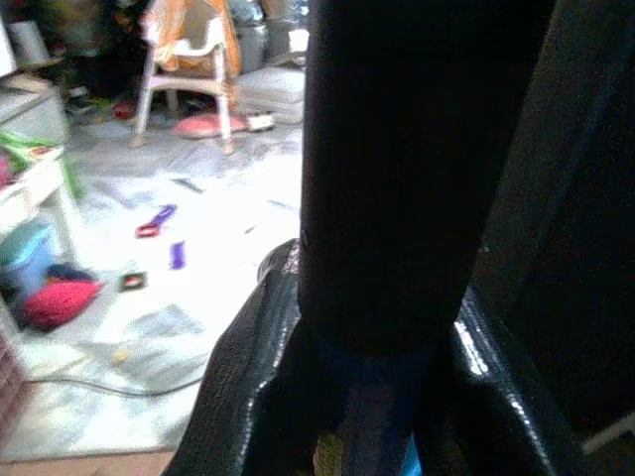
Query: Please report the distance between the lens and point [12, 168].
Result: approximately 100.3cm
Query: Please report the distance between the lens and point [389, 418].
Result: approximately 6.8cm
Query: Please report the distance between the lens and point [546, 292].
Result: approximately 79.1cm
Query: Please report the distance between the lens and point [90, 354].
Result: approximately 107.1cm
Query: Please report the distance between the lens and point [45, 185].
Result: approximately 110.0cm
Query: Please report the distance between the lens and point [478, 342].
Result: approximately 6.0cm
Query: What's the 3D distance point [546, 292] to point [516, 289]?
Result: approximately 5.9cm
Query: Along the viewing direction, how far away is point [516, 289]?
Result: approximately 79.0cm
